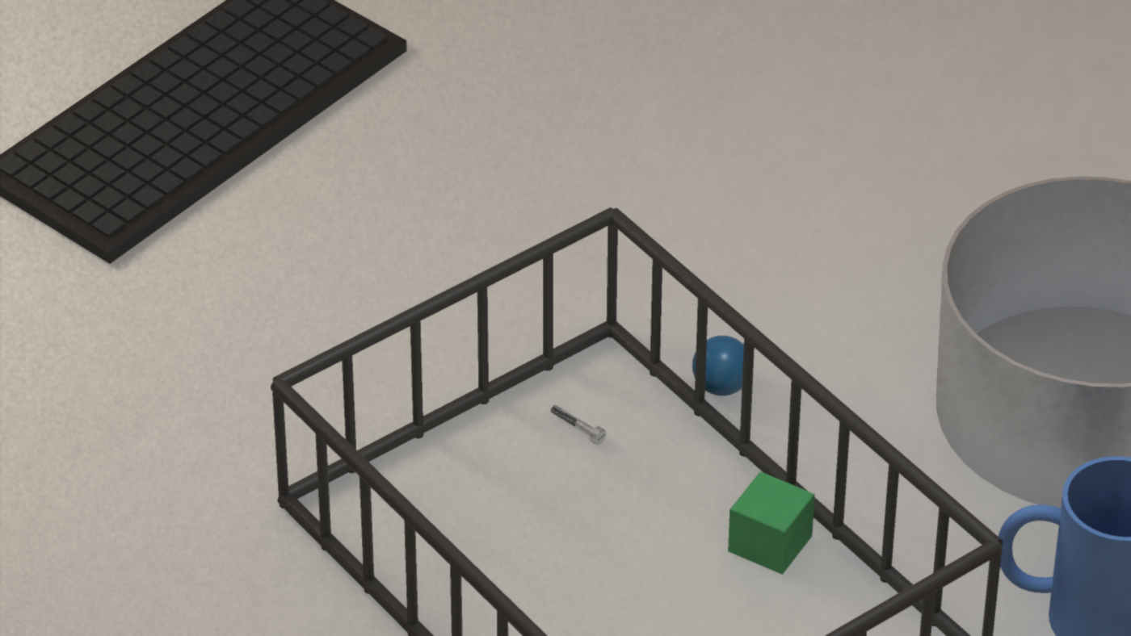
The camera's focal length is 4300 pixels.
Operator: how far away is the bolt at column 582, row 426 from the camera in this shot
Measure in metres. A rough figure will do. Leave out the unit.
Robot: 2.8
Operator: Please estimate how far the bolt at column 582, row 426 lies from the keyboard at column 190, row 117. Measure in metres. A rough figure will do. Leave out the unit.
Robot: 0.4
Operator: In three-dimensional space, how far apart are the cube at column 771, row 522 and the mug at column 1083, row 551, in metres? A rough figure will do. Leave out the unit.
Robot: 0.2
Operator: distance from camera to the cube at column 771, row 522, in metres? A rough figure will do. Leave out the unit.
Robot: 2.7
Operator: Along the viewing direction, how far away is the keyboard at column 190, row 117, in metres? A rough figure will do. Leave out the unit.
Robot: 3.0
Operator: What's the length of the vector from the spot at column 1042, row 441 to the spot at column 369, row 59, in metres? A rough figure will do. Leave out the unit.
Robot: 0.6
